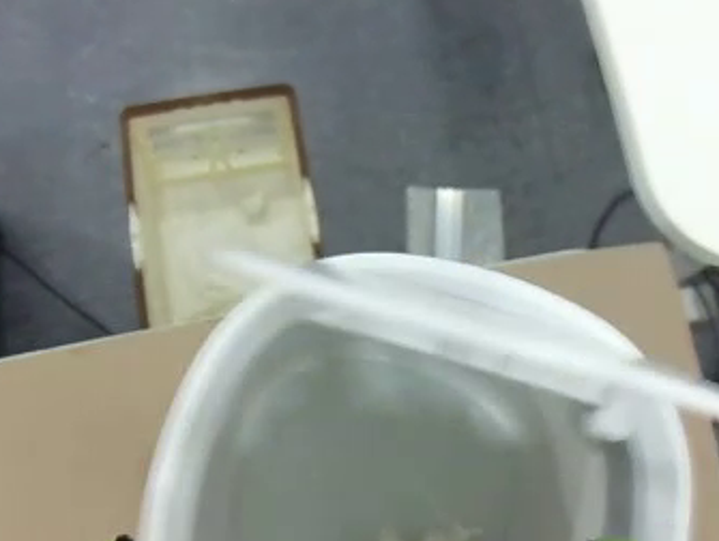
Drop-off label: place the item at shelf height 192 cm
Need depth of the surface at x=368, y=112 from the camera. 131.5 centimetres
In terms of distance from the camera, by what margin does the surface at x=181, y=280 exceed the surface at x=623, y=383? 86.8 centimetres
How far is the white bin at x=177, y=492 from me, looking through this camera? 17.5 centimetres
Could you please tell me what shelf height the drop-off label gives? 192 cm
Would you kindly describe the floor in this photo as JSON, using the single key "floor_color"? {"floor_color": "grey"}
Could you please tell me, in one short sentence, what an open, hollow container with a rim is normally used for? It is normally used for holding or storing things.
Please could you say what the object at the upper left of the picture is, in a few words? A cream-coloured tray-like object with brown edges
